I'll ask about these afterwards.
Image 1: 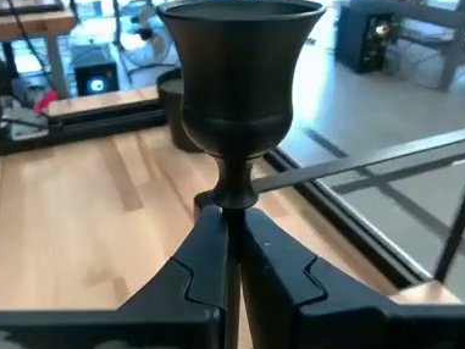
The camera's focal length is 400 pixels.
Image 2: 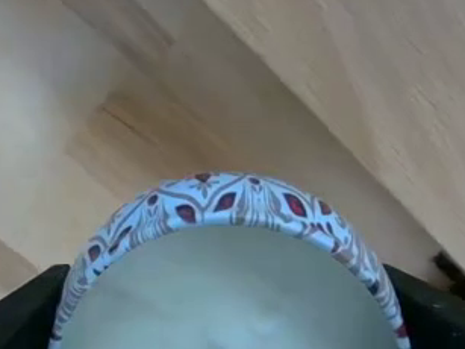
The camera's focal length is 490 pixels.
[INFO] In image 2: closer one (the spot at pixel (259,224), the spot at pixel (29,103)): spot at pixel (259,224)
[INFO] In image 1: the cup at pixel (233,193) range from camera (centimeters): 10
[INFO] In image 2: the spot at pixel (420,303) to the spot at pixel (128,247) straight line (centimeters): 5
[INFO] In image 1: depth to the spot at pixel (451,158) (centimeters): 225
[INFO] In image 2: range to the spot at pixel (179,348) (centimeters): 9
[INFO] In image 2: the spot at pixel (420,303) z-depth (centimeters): 9
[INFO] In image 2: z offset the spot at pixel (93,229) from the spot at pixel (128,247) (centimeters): 12
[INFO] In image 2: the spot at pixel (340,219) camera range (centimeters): 8
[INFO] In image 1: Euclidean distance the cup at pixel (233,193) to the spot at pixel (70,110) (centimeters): 66
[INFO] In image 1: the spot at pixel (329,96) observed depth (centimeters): 297
